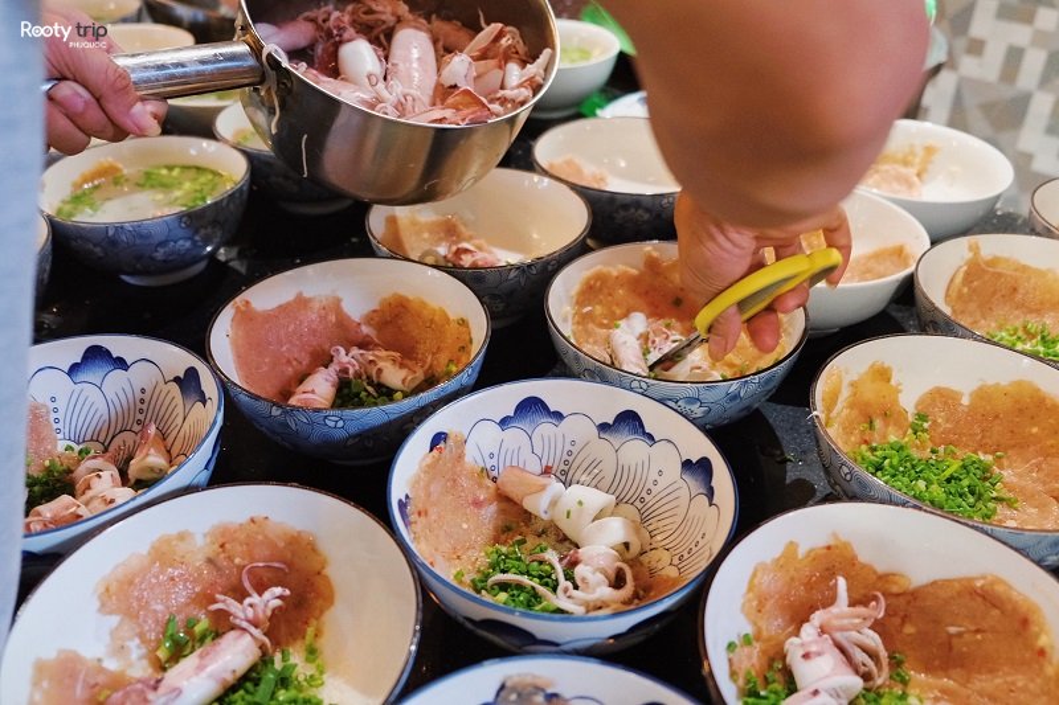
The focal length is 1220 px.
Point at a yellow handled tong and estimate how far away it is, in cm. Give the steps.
Position in the image: (755, 295)
Edges: (647, 365), (833, 248)
Apparent span = √((833 − 647)² + (365 − 248)²) = 220 px
Actual span ≈ 10.7 cm
Depth = focal length × actual span / apparent span = 1220 × 10.7 / 220 = 59.3 cm
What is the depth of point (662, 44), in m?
0.379
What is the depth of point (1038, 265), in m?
0.745
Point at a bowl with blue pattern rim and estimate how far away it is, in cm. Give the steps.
Position in the image: (601, 462)
Edges: (392, 467), (734, 520)
Apparent span = √((734 − 392)² + (520 − 467)²) = 346 px
Actual span ≈ 16.9 cm
Depth = focal length × actual span / apparent span = 1220 × 16.9 / 346 = 59.6 cm
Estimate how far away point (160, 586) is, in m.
0.558
